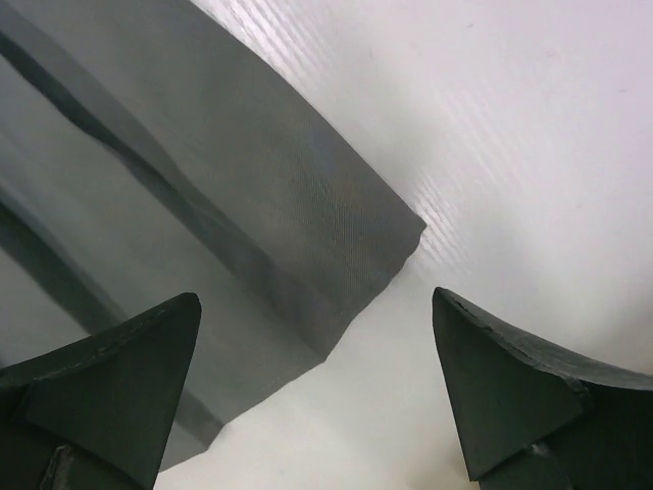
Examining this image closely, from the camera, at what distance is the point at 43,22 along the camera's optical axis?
0.564 ft

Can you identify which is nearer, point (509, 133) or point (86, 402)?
point (86, 402)

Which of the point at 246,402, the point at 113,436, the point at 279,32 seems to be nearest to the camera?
the point at 113,436

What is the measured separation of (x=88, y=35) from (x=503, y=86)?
0.185 meters

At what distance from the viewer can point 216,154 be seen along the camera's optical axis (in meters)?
0.188

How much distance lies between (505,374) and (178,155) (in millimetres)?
164

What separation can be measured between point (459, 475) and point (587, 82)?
0.741 feet

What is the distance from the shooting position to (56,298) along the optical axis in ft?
0.689

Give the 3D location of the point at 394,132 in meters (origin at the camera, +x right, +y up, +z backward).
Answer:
(0.030, 0.053, -0.186)

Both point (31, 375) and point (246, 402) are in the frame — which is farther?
point (246, 402)

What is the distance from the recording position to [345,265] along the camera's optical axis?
0.669 ft

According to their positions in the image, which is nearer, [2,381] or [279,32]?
[2,381]

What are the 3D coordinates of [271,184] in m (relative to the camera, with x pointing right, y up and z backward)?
(-0.027, 0.030, -0.192)

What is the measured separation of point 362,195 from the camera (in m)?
0.193

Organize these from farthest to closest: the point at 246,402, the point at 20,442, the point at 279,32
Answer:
the point at 246,402, the point at 279,32, the point at 20,442

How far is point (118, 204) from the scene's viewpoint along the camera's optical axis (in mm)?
195

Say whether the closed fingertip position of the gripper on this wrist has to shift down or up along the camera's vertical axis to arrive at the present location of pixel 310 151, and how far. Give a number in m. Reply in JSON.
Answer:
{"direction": "up", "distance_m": 0.064}

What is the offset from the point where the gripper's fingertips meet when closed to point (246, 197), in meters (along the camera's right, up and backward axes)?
(-0.034, 0.043, -0.045)

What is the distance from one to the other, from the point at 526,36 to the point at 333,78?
0.087m

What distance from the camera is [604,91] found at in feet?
0.596

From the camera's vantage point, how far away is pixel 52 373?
76 millimetres

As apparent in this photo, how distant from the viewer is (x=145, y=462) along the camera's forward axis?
4.13 inches

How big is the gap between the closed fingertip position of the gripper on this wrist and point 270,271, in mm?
61

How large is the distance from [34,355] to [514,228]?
26.5 centimetres

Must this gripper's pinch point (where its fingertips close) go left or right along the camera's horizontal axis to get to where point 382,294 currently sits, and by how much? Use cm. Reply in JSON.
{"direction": "right", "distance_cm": 3.3}

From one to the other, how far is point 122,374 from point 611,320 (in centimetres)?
23.3

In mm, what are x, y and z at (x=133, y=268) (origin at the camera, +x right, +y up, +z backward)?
(-100, -11, -205)
